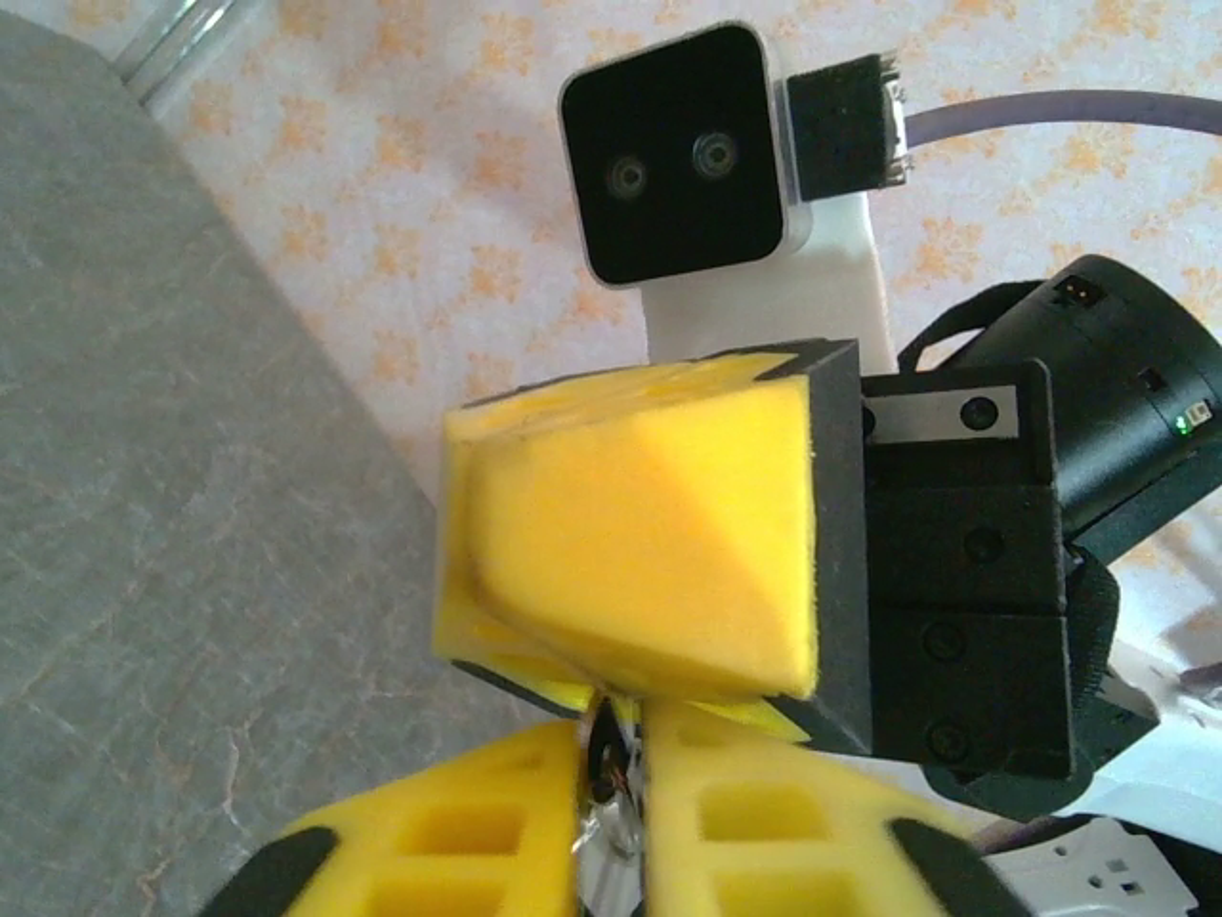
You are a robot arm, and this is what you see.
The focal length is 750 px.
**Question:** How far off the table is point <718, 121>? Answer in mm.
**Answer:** 329 millimeters

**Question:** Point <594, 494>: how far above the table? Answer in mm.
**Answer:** 293 millimeters

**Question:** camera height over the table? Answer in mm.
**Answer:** 314 millimeters

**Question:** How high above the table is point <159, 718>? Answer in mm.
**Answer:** 0 millimeters

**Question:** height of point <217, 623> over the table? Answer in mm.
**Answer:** 0 millimeters

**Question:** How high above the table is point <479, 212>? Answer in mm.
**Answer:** 178 millimeters

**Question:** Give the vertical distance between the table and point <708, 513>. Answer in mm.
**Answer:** 300 millimeters

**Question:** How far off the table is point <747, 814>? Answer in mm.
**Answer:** 288 millimeters

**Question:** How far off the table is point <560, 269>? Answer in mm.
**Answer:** 207 millimeters

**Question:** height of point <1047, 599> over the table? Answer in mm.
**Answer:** 325 millimeters

